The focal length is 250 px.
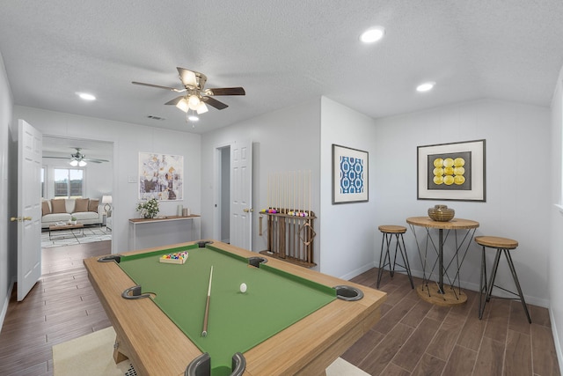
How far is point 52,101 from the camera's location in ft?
10.9

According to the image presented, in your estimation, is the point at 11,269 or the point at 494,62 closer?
the point at 494,62

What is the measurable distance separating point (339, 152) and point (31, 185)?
13.2 feet

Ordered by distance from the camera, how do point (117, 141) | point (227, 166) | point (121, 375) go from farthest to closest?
point (227, 166) → point (117, 141) → point (121, 375)

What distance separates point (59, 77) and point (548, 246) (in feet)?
17.9

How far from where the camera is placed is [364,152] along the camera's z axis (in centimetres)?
386

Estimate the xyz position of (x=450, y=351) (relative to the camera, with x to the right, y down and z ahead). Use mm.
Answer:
(1359, 1313, 1999)

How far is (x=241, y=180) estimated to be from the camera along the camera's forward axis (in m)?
4.18

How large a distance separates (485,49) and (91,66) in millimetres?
3397

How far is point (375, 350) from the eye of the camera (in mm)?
2037

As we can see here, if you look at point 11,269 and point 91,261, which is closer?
point 91,261

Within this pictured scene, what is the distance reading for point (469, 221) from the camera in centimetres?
286

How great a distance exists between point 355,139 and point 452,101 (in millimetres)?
1268

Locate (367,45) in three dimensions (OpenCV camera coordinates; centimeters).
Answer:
(68, -112, 196)

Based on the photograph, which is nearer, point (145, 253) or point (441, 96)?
point (145, 253)

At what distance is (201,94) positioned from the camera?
9.01ft

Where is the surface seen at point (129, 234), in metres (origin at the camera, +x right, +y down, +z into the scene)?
(-2.68, 0.82, 4.40)

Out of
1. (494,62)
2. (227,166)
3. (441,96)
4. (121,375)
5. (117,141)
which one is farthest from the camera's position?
(227,166)

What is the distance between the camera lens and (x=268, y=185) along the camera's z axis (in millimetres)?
3852

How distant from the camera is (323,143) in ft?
10.4

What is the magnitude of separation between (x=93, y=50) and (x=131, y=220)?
2.93 m

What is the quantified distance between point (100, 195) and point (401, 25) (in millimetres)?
10309

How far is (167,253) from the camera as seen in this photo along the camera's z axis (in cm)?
218
